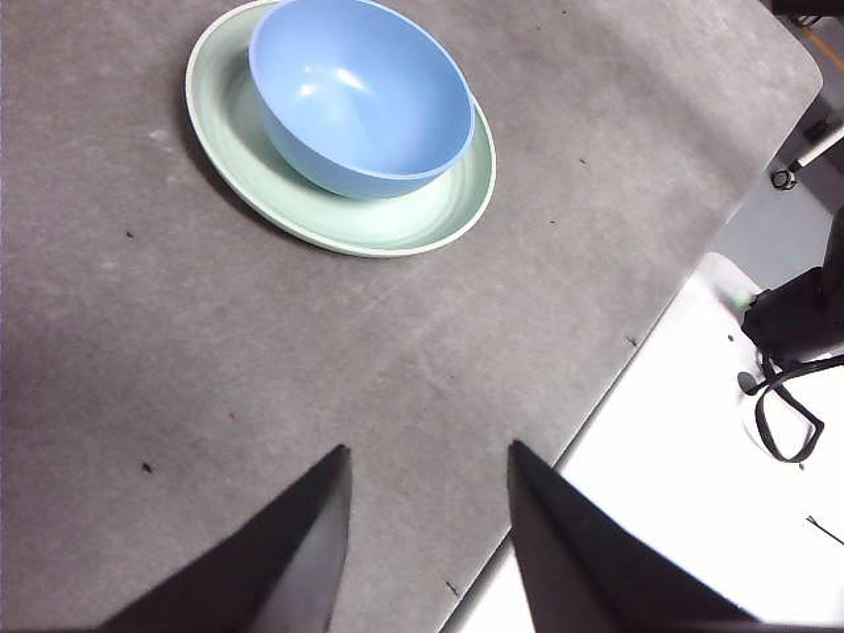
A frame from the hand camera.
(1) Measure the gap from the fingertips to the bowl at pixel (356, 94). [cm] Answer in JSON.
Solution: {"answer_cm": 34.5}
